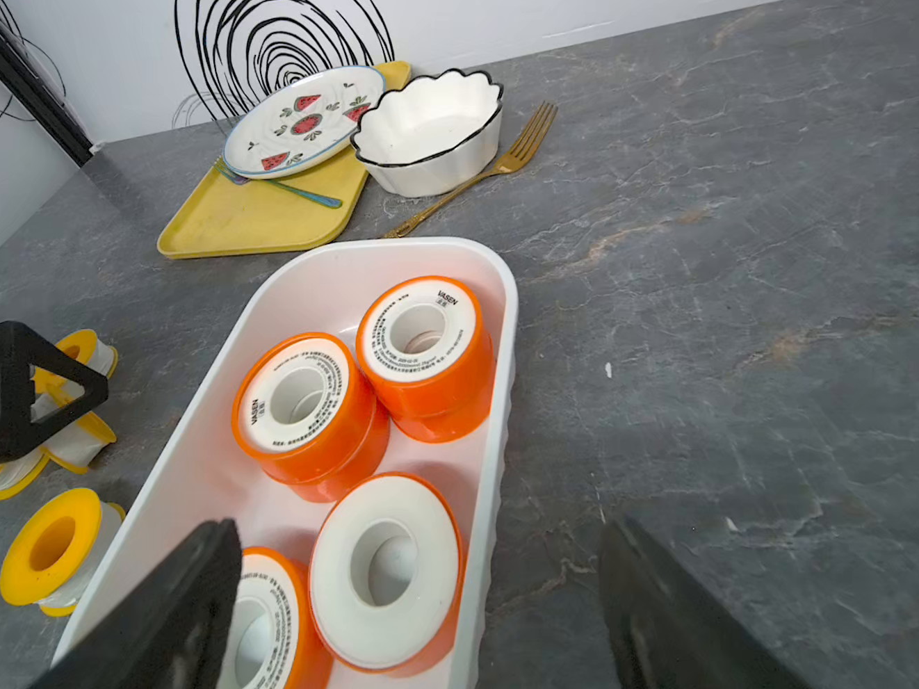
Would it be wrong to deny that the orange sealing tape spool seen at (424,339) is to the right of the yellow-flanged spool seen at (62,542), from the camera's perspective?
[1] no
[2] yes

2

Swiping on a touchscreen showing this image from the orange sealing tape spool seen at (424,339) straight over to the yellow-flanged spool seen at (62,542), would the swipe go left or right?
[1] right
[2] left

2

